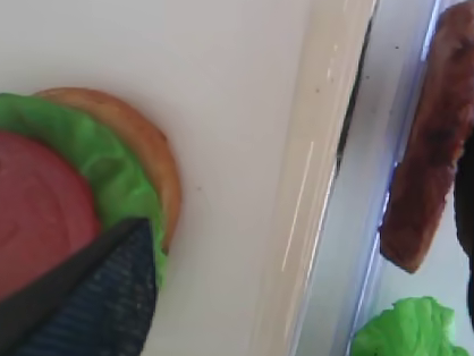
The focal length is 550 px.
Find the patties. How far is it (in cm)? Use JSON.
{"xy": [434, 130], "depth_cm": 14.3}
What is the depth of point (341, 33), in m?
0.227
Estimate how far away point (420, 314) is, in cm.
22.8
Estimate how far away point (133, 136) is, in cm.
22.7
